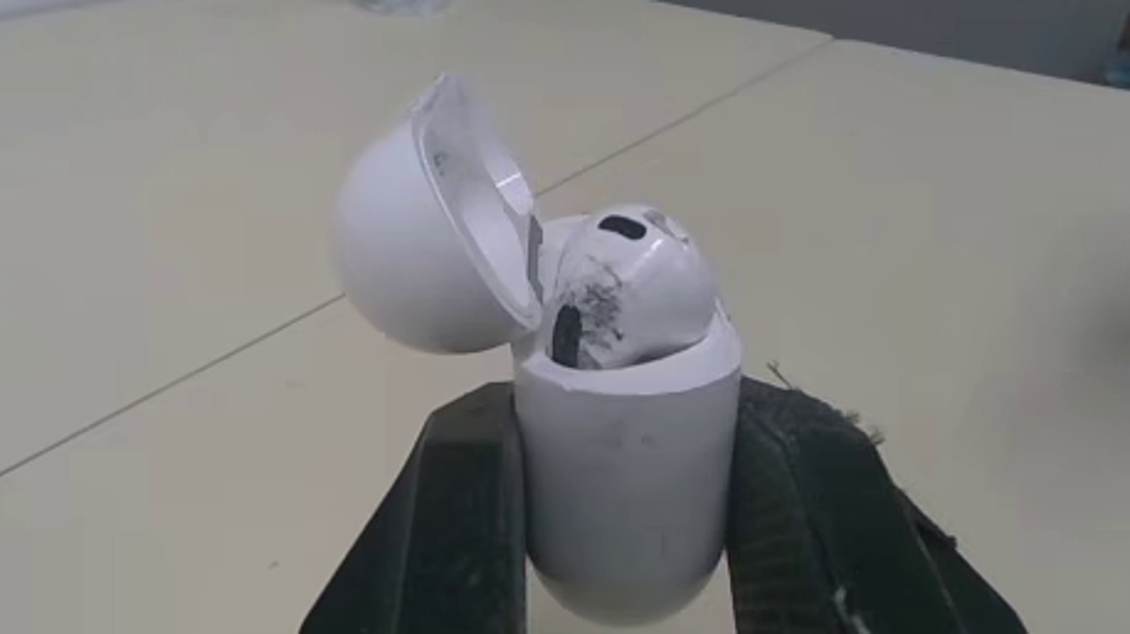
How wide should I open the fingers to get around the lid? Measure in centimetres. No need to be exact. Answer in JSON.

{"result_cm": 2}

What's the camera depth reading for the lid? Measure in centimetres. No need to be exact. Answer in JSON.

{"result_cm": 7}

